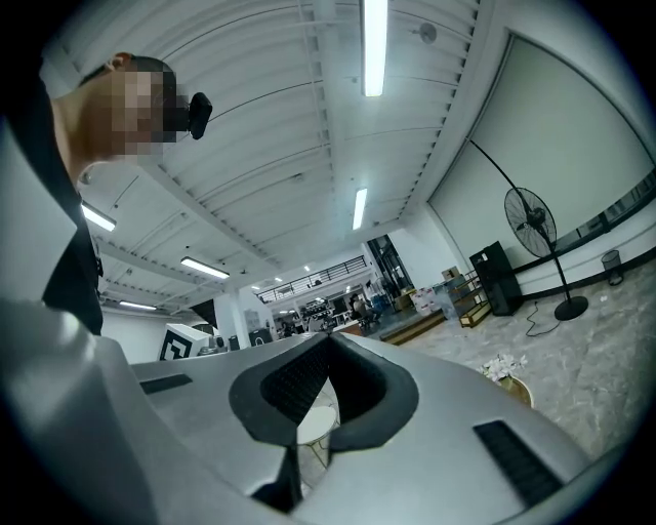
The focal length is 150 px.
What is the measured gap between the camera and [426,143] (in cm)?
203.9

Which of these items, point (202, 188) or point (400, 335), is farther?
point (400, 335)

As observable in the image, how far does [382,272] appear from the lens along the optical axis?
21.254ft

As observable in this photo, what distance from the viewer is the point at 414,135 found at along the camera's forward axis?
6.104 ft

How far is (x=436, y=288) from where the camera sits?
3098 mm

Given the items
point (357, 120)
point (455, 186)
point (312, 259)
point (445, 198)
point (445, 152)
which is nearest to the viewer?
point (357, 120)

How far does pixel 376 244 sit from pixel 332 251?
9.620ft

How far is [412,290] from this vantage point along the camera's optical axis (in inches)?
205.54

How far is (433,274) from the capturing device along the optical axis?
3.91m

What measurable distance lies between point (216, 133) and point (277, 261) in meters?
3.48

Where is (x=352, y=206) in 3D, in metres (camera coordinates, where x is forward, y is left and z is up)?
(3.110, -0.487, 1.095)

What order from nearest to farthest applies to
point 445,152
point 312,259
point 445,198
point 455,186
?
point 445,152, point 455,186, point 445,198, point 312,259

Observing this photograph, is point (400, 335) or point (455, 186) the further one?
point (400, 335)

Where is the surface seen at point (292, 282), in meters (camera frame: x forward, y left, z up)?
(6.348, 1.524, -0.997)

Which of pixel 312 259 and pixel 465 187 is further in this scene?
pixel 312 259

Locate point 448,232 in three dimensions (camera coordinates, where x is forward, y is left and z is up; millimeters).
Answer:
(3068, -2813, 626)

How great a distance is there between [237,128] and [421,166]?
322.8cm

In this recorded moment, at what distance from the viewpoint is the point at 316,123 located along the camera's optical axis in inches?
55.19

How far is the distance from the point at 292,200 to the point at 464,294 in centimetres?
381.3

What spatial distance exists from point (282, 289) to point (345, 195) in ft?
16.19

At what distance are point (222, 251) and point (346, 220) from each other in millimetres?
2863

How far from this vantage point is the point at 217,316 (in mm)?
4263

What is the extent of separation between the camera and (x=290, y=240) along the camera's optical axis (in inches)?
139.72
